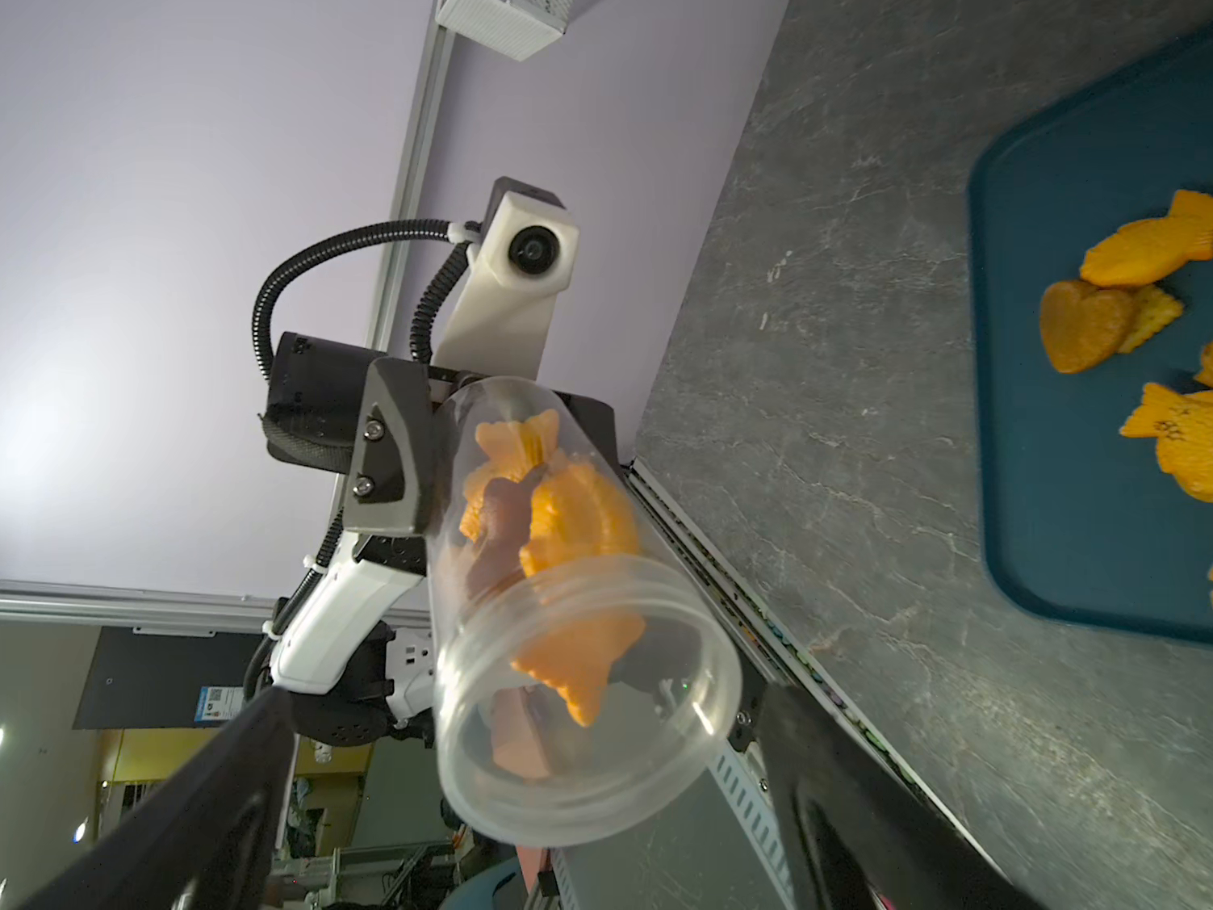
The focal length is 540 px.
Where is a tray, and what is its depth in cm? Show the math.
Location: (1101, 544)
Endpoints: (1133, 65), (1133, 631)
Size in the image = 631 - 65 = 566 px
Physical size ≈ 30.6 cm
Depth = focal length × physical size / size in the image = 540 × 30.6 / 566 = 29.2 cm
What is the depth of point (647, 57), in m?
0.65
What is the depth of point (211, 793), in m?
0.07
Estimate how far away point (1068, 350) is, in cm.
31.9
